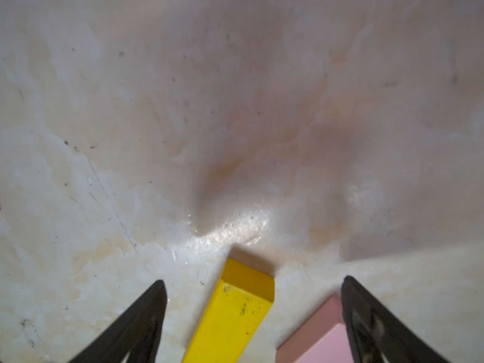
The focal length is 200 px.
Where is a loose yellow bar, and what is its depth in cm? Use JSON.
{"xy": [234, 317], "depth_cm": 10.8}
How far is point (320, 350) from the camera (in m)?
0.11
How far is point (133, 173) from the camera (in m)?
0.10
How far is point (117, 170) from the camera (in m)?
0.10
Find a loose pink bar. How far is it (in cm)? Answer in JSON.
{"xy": [319, 332], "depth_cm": 10.7}
